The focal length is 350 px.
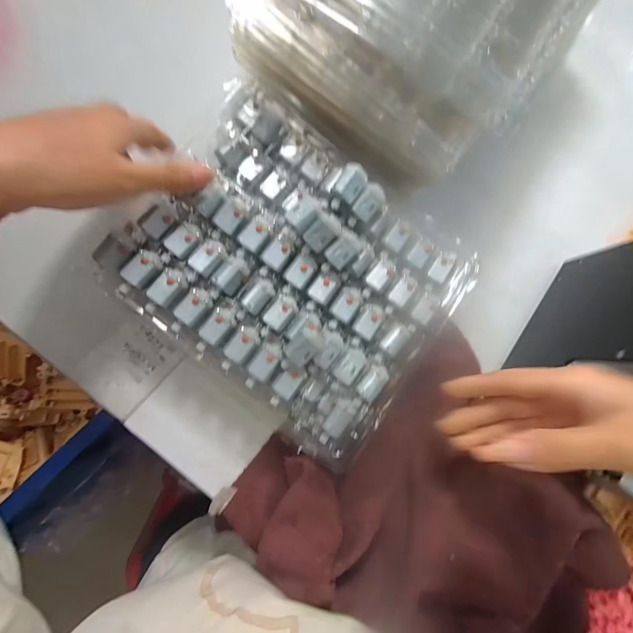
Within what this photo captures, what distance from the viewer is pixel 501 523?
0.282 meters

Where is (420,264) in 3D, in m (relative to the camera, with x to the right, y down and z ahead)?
(0.084, -0.041, 0.273)

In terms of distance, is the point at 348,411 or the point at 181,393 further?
the point at 181,393

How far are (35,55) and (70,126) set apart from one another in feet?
0.874

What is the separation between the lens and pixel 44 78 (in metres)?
0.372

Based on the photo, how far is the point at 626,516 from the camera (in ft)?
1.053

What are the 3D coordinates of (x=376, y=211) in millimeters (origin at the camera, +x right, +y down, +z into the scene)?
(47, -81, 265)

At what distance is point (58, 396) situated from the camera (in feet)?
1.722

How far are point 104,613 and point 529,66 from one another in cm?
42.6

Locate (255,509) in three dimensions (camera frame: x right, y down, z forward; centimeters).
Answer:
(-5.1, 16.4, 29.6)

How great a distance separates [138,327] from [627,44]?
0.638 metres

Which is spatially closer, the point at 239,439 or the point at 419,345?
the point at 419,345

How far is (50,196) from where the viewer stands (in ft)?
0.629

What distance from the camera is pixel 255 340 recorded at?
0.255 metres

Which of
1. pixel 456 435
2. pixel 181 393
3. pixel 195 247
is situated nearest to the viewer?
pixel 456 435

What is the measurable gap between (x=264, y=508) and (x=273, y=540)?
0.081 ft

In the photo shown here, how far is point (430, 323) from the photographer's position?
26.6cm

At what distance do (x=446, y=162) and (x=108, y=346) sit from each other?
328 mm

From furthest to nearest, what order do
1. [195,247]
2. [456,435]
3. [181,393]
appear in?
[181,393], [195,247], [456,435]

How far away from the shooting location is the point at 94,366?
1.007 ft

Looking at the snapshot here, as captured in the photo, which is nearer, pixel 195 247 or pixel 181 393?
pixel 195 247

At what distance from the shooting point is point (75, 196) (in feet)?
0.662

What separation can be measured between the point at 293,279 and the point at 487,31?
0.206 meters
